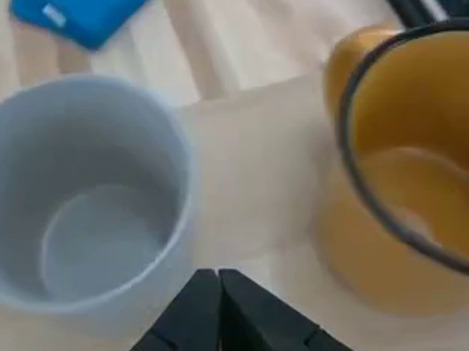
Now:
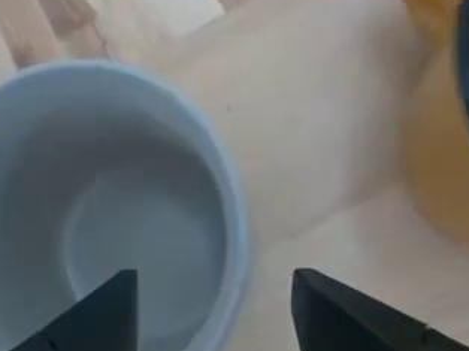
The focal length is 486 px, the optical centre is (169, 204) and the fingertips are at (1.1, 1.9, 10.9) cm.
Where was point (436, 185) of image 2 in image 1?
[335, 238]
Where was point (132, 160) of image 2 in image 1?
[115, 181]
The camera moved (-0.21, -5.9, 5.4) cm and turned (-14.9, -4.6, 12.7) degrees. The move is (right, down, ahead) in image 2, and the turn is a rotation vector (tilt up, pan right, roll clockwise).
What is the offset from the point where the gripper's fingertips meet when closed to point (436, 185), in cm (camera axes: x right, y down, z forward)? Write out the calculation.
Match in image 1: (335, 238)
Lens distortion: small
Corrected for the turn = (335, 238) rotated by (14.9, 4.6, -12.7) degrees = (374, 66)
Disparity in y = 66 - 185 = -119 px
Pixels from centre = 66 - 204 = -138 px
Depth = (focal length * move down - pixels from centre * move ahead) / disparity = (486 * (-5.9) - (-138) * 5.4) / (-119) = (-2867.4 - (-745.2)) / (-119) = -2122.2 / (-119) = 17.8 cm
Right of the camera = (x - centre x) * depth / focal length = (436 - 169) * 17.8 / 486 = 9.8 cm
Down from the camera = (y - centre y) * depth / focal length = (185 - 204) * 17.8 / 486 = -0.7 cm
Offset = (right, down, depth) - fingertips = (9.8, -0.7, 17.8) - (1.1, 1.9, 10.9) = (8.7, -2.6, 6.9) cm
Between the fingers? no
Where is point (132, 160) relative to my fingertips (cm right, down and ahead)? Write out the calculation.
Match in image 1: (115, 181)
Lens distortion: small
Corrected for the turn = (115, 181) rotated by (14.9, 4.6, -12.7) degrees = (134, 60)
Disparity in y = 60 - 160 = -100 px
Pixels from centre = 60 - 204 = -144 px
Depth = (focal length * move down - pixels from centre * move ahead) / disparity = (486 * (-5.9) - (-144) * 5.4) / (-100) = (-2867.4 - (-777.6)) / (-100) = -2089.8 / (-100) = 20.9 cm
Right of the camera = (x - centre x) * depth / focal length = (132 - 169) * 20.9 / 486 = -1.6 cm
Down from the camera = (y - centre y) * depth / focal length = (160 - 204) * 20.9 / 486 = -1.9 cm
Offset = (right, down, depth) - fingertips = (-1.6, -1.9, 20.9) - (1.1, 1.9, 10.9) = (-2.7, -3.8, 10.0) cm
Between the fingers? no
